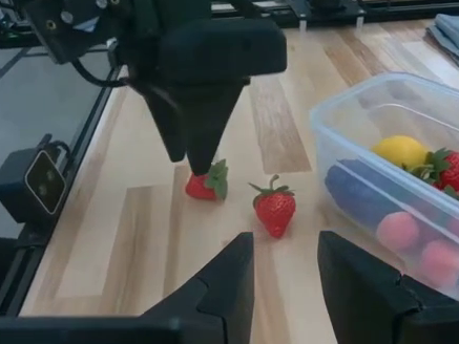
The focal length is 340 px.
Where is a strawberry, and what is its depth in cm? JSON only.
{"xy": [275, 200], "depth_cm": 27.2}
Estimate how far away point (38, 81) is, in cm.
247.5
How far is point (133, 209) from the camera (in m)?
0.302
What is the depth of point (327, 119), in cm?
26.6
